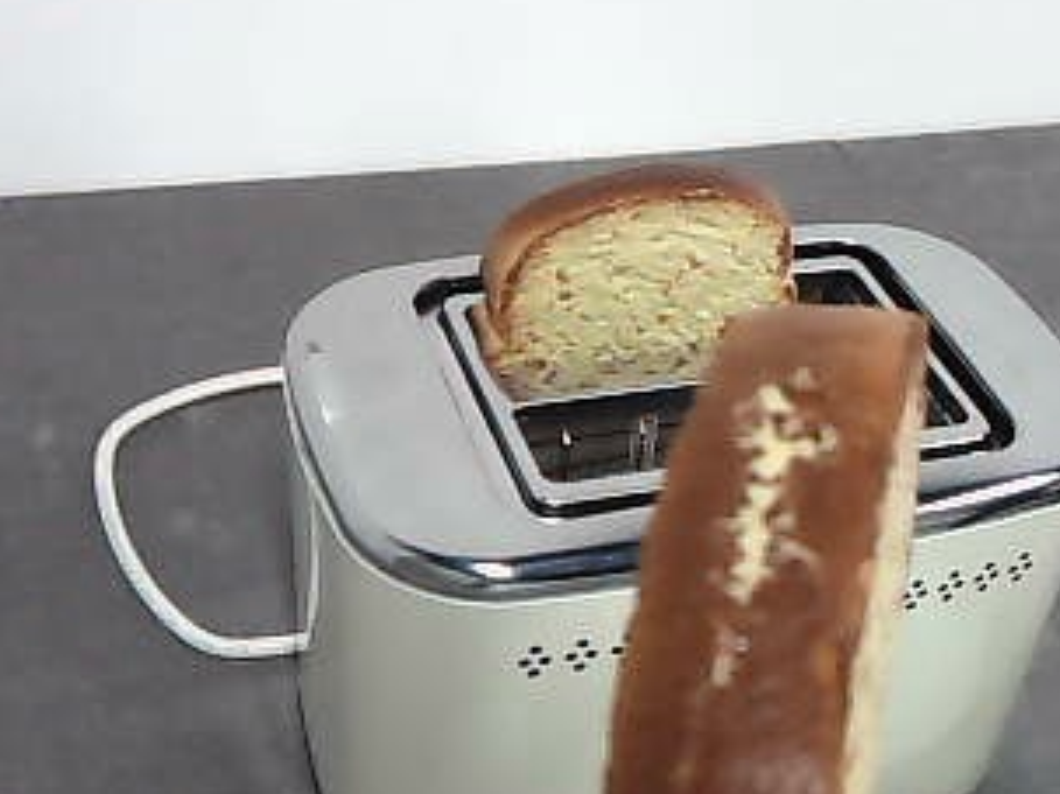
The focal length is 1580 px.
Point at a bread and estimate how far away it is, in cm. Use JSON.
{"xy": [620, 271], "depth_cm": 48.3}
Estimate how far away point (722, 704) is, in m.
0.100
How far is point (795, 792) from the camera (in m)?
0.100
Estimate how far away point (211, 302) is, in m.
0.772
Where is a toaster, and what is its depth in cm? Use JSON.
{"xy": [467, 519], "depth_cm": 42.8}
